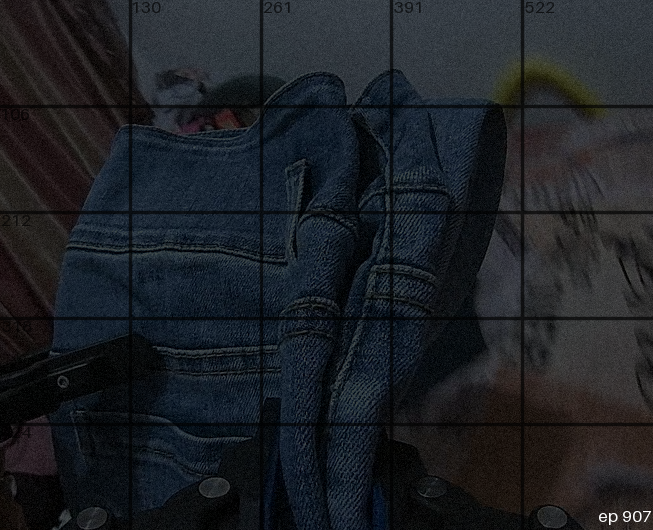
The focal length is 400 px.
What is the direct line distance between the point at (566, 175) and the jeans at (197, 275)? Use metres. The Euclidean distance from the point at (566, 175) to the jeans at (197, 275) measures 0.57 m.
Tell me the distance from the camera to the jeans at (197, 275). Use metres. In this image, the depth of the jeans at (197, 275) is roughly 0.15 m.
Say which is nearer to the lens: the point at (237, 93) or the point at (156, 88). Looking at the point at (237, 93) and the point at (156, 88), the camera sits closer to the point at (237, 93).
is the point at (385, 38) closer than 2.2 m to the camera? yes
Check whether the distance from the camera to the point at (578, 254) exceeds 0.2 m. yes
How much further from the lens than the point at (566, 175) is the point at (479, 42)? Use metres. The additional distance from the camera to the point at (479, 42), beyond the point at (566, 175), is 0.64 m.
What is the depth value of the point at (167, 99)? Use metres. The camera is separated from the point at (167, 99) by 1.72 m.
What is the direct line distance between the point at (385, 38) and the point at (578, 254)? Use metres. The point at (578, 254) lies at a distance from the point at (385, 38) of about 1.24 m.
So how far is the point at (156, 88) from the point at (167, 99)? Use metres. The actual distance between the point at (156, 88) and the point at (167, 99) is close to 0.21 m.
